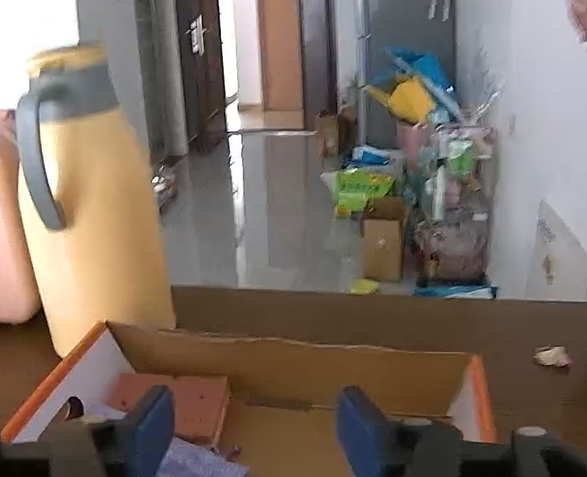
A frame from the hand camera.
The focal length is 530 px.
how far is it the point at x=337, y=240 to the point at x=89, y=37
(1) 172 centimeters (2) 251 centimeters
1
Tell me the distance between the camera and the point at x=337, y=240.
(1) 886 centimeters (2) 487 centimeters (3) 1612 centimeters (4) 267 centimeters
4
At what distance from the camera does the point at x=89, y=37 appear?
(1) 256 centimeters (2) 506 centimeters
1
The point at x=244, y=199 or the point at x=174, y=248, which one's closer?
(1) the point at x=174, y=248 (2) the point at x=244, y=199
1
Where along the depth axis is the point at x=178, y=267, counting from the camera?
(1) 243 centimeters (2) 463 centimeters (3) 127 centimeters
1
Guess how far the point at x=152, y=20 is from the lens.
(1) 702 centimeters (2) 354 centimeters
2
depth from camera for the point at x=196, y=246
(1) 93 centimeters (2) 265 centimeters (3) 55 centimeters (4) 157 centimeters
2
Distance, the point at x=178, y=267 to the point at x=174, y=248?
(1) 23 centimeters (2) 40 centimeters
1
